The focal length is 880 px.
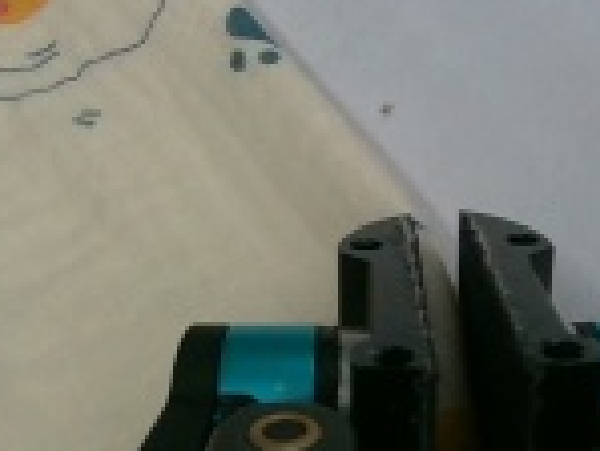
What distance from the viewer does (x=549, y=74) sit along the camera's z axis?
0.412 ft

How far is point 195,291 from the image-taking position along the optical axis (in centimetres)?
12.5

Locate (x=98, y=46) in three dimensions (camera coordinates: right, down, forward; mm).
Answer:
(-35, -31, 155)

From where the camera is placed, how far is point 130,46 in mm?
152

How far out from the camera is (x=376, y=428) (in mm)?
73

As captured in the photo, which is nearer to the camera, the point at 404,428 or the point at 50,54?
the point at 404,428

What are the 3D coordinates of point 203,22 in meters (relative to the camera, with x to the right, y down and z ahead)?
(-0.016, -0.034, 0.150)

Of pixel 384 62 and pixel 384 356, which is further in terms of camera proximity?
pixel 384 62

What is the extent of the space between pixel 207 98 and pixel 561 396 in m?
0.086

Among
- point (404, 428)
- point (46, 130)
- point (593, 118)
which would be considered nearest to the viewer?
point (404, 428)

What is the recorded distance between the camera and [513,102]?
0.125 meters

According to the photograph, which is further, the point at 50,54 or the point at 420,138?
the point at 50,54

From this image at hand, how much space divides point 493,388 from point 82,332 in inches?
2.65

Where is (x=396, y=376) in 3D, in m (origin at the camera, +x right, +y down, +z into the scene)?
(0.008, 0.013, 0.073)

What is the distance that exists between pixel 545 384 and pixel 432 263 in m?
0.032

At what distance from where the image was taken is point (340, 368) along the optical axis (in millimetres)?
82

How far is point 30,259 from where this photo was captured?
0.137 m

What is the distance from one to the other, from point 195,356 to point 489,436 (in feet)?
0.097

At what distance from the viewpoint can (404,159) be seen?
0.126 m

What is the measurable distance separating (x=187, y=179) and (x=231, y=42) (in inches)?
1.03

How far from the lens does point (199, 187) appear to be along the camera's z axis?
0.134 meters

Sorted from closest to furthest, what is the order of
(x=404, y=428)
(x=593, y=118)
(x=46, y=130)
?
1. (x=404, y=428)
2. (x=593, y=118)
3. (x=46, y=130)
